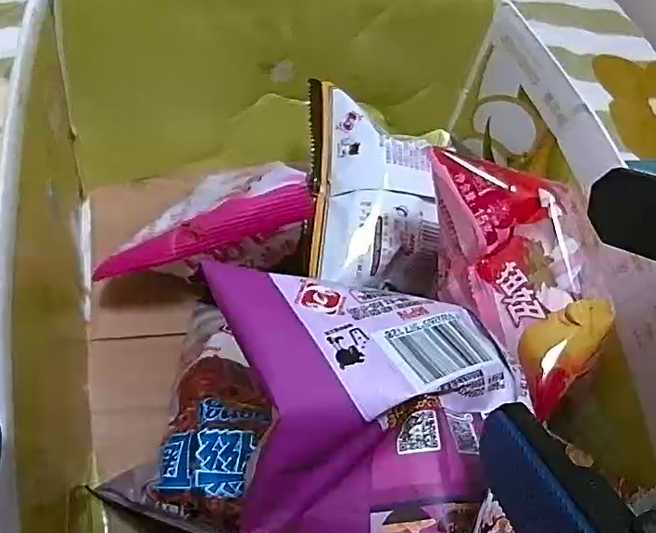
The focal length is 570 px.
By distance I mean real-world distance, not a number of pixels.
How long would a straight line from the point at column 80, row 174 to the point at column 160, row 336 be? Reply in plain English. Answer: Somewhere around 9.5 cm.
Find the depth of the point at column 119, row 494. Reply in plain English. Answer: It's 20.2 cm away.
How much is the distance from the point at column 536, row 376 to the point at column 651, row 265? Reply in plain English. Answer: Looks like 9.3 cm.
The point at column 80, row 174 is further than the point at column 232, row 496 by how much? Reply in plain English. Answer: About 9.2 cm further away.
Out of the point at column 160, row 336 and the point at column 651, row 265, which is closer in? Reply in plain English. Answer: Should be the point at column 651, row 265.
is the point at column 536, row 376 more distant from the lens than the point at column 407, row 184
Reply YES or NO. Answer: NO.
